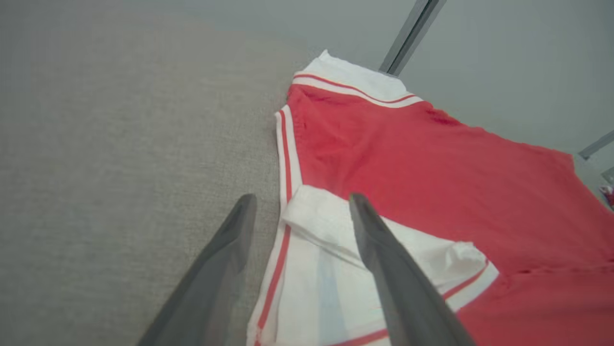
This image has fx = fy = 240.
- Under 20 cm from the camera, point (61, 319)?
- yes
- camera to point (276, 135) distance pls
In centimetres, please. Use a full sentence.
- Point (276, 135) appears at a camera distance of 18.6 cm.
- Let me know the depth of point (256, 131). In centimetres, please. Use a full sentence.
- In this image, the depth of point (256, 131) is roughly 18.2 cm.
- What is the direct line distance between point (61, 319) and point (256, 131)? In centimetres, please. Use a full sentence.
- The Euclidean distance from point (61, 319) to point (256, 131) measures 14.8 cm.
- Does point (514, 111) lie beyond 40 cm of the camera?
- yes
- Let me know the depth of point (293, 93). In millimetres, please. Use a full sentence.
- From the lens, point (293, 93) is about 216 mm away.
